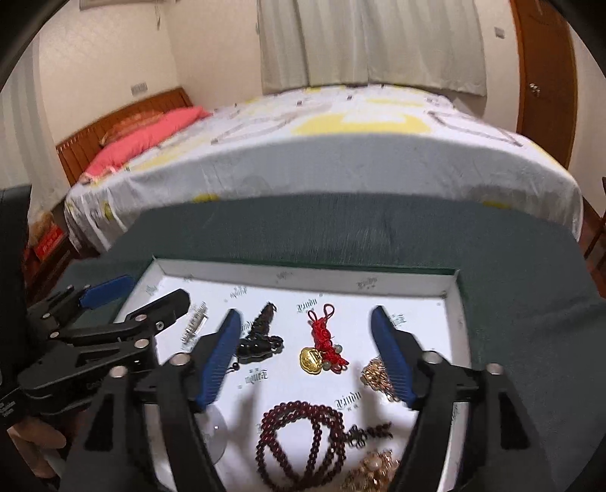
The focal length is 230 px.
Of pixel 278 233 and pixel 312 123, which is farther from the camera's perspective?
pixel 312 123

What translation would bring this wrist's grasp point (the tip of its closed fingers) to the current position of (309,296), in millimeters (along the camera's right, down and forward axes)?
(2, 1, 77)

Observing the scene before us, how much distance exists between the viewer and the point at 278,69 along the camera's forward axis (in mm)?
1287

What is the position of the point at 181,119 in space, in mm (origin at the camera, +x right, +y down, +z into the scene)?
(-776, -834, 1109)

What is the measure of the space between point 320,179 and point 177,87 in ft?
7.13

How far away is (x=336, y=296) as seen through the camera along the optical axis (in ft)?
0.66

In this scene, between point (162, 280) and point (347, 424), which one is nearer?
point (347, 424)

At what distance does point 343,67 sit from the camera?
118.1cm

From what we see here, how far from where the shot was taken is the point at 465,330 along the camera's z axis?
129mm

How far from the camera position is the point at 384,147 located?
1.045 feet

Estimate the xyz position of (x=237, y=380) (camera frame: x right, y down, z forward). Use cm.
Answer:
(-5.4, 9.9, 15.7)

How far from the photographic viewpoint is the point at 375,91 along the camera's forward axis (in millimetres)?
999

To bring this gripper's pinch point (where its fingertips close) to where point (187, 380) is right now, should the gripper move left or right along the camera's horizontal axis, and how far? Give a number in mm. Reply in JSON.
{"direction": "left", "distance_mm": 42}

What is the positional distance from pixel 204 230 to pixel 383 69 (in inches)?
62.34

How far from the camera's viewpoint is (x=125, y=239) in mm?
388

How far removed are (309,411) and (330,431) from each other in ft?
0.07

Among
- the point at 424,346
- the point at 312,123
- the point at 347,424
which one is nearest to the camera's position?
the point at 347,424

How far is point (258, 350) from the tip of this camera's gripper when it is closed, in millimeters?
67

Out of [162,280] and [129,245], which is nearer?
[162,280]

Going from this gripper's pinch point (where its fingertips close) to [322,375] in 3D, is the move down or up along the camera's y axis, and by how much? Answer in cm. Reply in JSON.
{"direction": "down", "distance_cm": 5.2}

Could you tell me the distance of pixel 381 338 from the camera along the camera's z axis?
0.09m

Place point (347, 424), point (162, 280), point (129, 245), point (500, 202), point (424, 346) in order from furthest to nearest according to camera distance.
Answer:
point (129, 245)
point (500, 202)
point (162, 280)
point (424, 346)
point (347, 424)

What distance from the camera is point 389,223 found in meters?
0.29

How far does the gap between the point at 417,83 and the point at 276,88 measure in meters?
1.02

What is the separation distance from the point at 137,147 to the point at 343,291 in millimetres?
1259

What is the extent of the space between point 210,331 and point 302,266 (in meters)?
0.10

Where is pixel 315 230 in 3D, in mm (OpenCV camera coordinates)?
(11, -31, 300)
